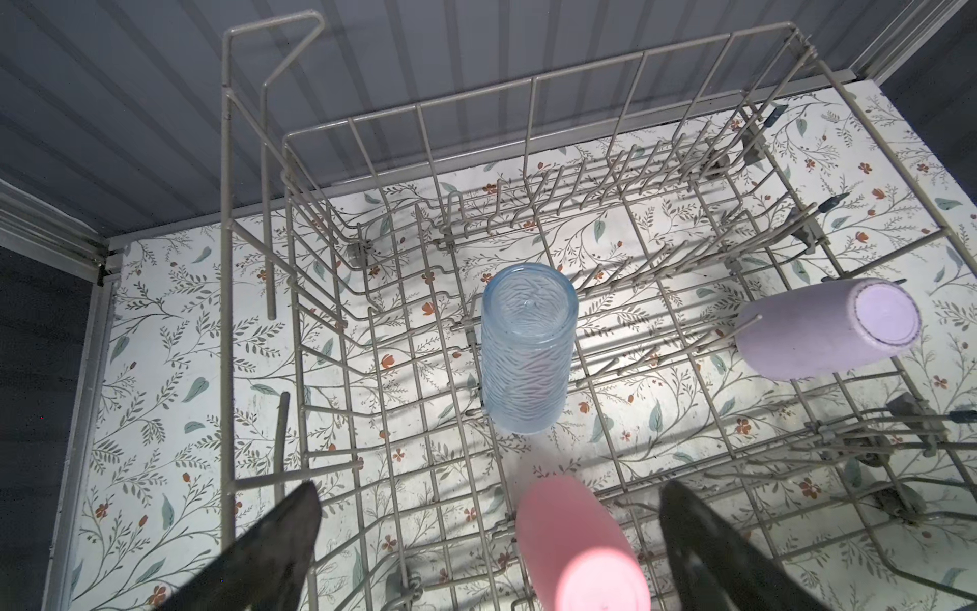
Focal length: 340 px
If the robot picked up the pink cup at (575, 548), it would carry it to the lavender tumbler at (836, 325) by moving it to the right in the frame.
The gripper lines up with the blue cup at (530, 304) by moving to the right.
Vertical direction in the photo, the blue cup at (530, 304) to the pink cup at (575, 548): down.
In this shot, the vertical image direction of the lavender tumbler at (836, 325) with respect to the pink cup at (575, 548) is up.
